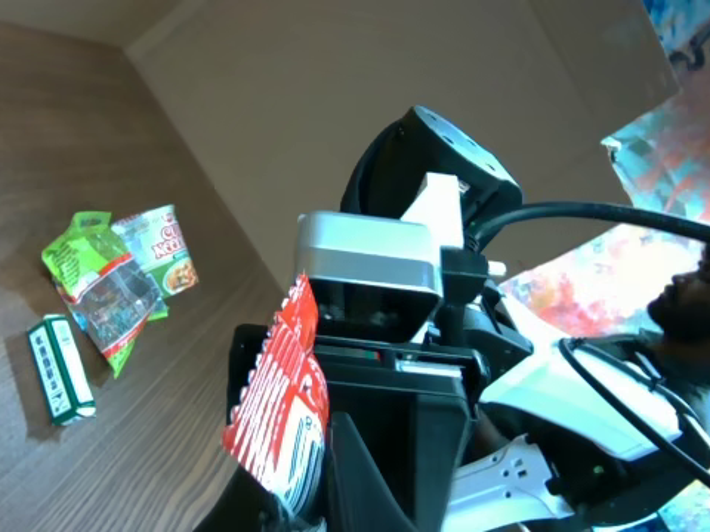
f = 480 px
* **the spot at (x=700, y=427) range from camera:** 36.5cm
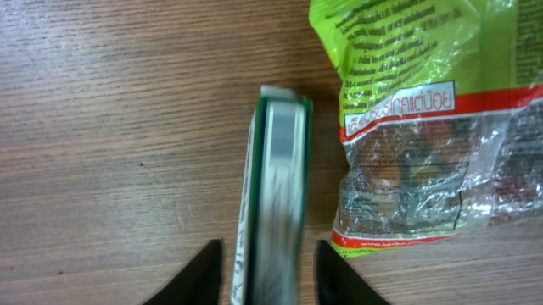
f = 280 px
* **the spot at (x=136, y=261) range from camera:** 18.8cm
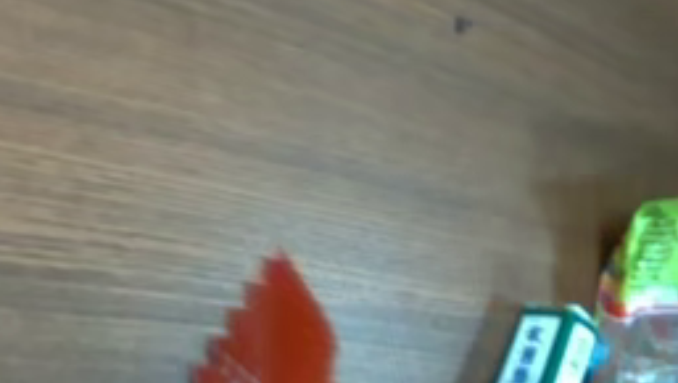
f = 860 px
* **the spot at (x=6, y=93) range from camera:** 28.0cm
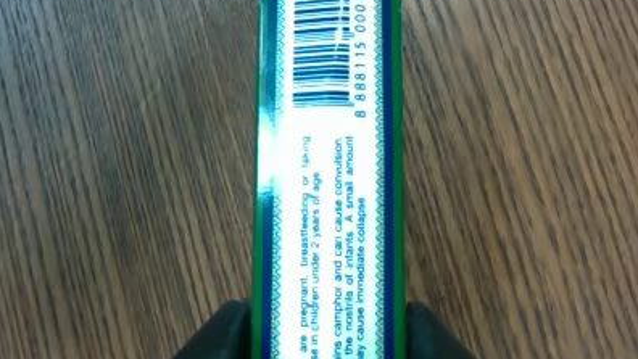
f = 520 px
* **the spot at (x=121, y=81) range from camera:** 12.0cm
